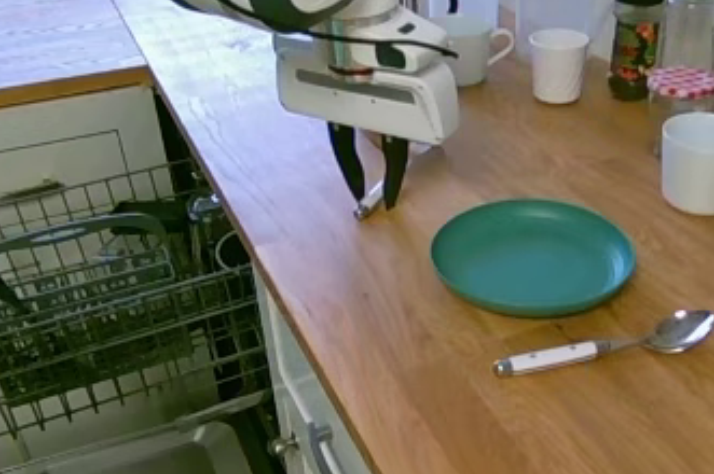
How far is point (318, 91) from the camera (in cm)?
85.0
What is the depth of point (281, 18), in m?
0.679
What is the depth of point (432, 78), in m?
0.780
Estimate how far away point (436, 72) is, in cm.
78.7
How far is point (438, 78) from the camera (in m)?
0.786
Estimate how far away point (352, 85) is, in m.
0.826
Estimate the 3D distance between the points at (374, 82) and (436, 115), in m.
0.074
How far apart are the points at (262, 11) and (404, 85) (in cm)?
15.8
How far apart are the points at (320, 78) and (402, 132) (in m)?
0.103
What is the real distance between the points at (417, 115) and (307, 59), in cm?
13.0
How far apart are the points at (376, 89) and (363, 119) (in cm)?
3.9
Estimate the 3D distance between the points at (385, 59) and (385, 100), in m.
0.054
